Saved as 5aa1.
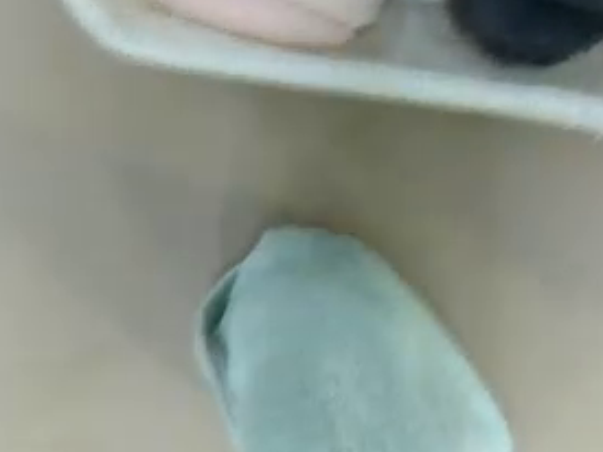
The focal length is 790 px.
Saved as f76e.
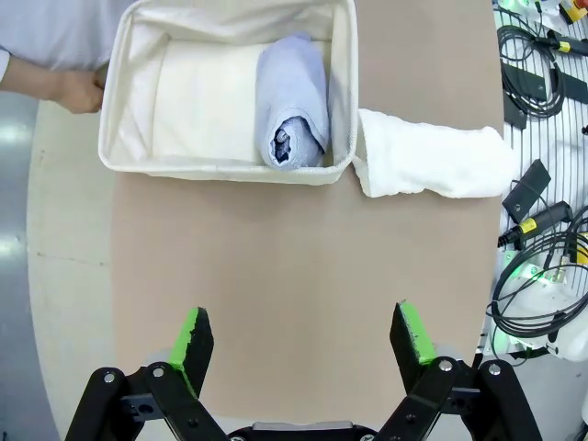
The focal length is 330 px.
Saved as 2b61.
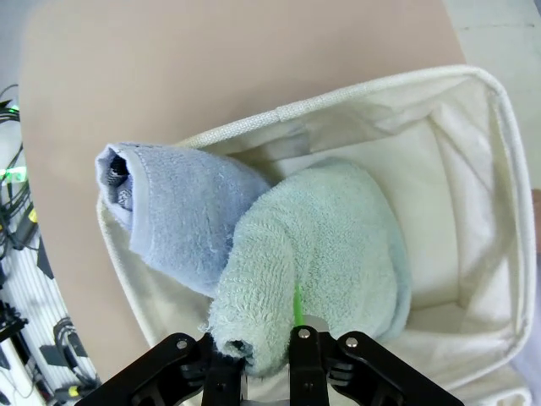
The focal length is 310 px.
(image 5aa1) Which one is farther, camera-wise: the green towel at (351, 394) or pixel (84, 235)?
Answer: Pixel (84, 235).
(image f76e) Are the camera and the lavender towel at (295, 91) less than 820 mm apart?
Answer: Yes.
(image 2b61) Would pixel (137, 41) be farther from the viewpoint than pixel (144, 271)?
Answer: Yes.
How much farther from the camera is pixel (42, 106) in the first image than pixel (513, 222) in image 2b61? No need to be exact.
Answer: 167 mm.
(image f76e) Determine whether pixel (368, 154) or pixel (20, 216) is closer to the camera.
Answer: Pixel (368, 154).
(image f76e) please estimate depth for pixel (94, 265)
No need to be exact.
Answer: About 1306 mm.
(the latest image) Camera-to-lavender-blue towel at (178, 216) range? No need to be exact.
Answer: About 134 mm.
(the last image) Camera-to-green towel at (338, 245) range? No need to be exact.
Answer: About 156 mm.
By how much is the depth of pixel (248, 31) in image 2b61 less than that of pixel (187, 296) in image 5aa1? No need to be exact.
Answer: 99 mm.
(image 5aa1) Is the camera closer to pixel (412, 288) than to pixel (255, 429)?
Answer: No.
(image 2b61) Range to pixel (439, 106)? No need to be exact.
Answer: About 205 mm.
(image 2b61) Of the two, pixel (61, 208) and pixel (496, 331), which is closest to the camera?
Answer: Pixel (496, 331).
